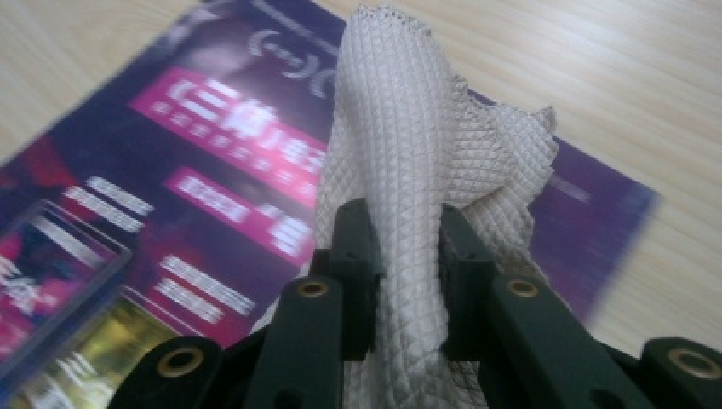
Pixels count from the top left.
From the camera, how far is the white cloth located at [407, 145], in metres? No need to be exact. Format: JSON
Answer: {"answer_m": 0.08}
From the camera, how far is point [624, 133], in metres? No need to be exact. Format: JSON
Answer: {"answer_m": 0.14}
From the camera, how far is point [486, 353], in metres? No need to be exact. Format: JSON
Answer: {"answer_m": 0.07}
